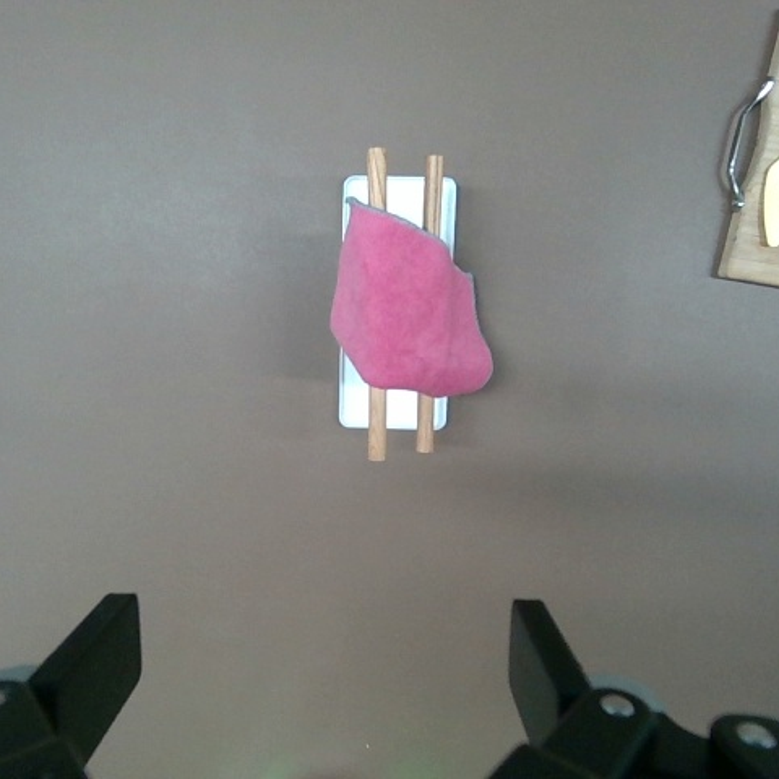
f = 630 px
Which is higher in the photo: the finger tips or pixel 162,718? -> The finger tips.
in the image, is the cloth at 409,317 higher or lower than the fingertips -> Higher.
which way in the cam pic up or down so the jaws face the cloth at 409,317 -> Up.
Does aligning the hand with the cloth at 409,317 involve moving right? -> Yes.
